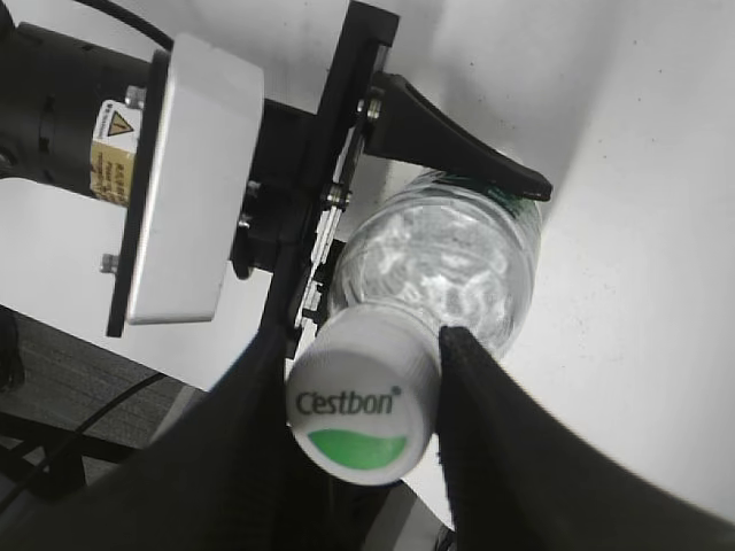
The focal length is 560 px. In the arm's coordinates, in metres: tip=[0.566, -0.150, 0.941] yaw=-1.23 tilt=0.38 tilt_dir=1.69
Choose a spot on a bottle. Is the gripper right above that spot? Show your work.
Bottle: at (441, 269)
Where the gripper would land: (364, 372)
Offset right in the picture ~ 0.006 m
Offset up in the picture ~ 0.007 m
Picture right, in the arm's axes = (cos(yaw), sin(yaw)) = (cos(-1.23), sin(-1.23)) = (0.334, -0.942)
Picture up, in the arm's axes = (-sin(yaw), cos(yaw)) = (0.942, 0.334)
Move = offset right * picture right + offset up * picture up = 0.006 * (0.334, -0.942) + 0.007 * (0.942, 0.334) = (0.009, -0.003) m
Goal = tip + move = (0.566, -0.150) + (0.009, -0.003) = (0.575, -0.153) m
Length of the move = sqrt(0.009**2 + (-0.003)**2) = 0.009 m
Lined up (within 0.02 m)? 0.009 < 0.02, so yes
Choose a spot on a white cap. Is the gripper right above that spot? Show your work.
White cap: at (363, 410)
Where the gripper would land: (364, 372)
Offset right in the picture ~ 0.005 m
Offset up in the picture ~ 0.000 m
Picture right, in the arm's axes = (cos(yaw), sin(yaw)) = (cos(-1.23), sin(-1.23)) = (0.334, -0.942)
Picture up, in the arm's axes = (-sin(yaw), cos(yaw)) = (0.942, 0.334)
Move = offset right * picture right + offset up * picture up = 0.005 * (0.334, -0.942) + 0.000 * (0.942, 0.334) = (0.002, -0.005) m
Goal = tip + move = (0.566, -0.150) + (0.002, -0.005) = (0.568, -0.155) m
Length of the move = sqrt(0.002**2 + (-0.005)**2) = 0.005 m
Lined up (within 0.02 m)? 0.005 < 0.02, so yes
